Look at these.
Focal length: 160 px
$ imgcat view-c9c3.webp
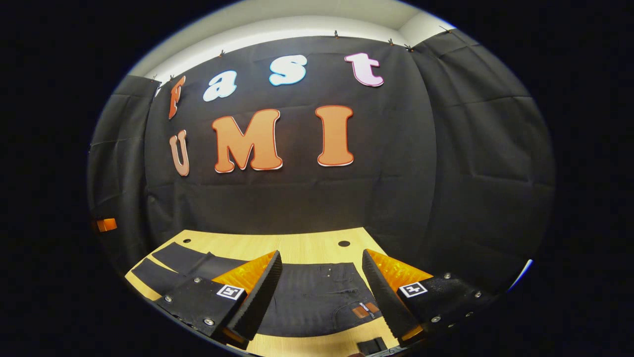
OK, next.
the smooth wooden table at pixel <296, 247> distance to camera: 662 mm
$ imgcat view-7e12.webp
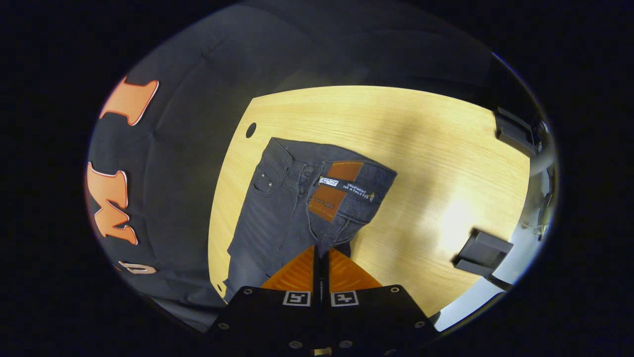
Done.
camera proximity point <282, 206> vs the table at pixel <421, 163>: The table at pixel <421, 163>
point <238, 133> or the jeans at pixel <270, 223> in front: The jeans at pixel <270, 223>
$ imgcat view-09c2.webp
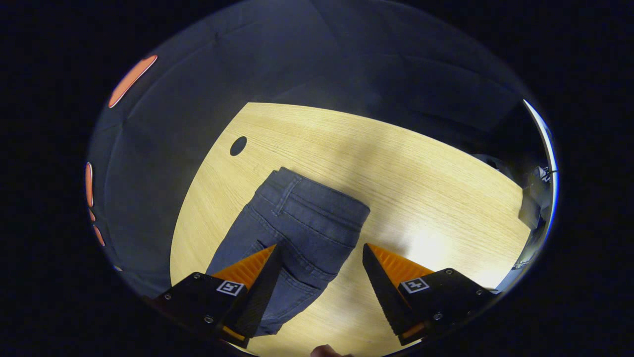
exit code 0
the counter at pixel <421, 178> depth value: 167 mm
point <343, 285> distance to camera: 153 mm
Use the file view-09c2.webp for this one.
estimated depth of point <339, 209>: 184 mm
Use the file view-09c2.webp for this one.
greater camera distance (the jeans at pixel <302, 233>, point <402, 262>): The jeans at pixel <302, 233>
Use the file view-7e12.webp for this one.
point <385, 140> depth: 197 mm
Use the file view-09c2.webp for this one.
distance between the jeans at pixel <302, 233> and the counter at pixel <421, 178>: 166 mm
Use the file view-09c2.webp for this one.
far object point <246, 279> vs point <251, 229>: Point <251, 229>
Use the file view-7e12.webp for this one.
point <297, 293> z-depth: 66 mm
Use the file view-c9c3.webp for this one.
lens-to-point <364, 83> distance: 622 mm
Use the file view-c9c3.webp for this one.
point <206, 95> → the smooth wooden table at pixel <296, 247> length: 1003 mm
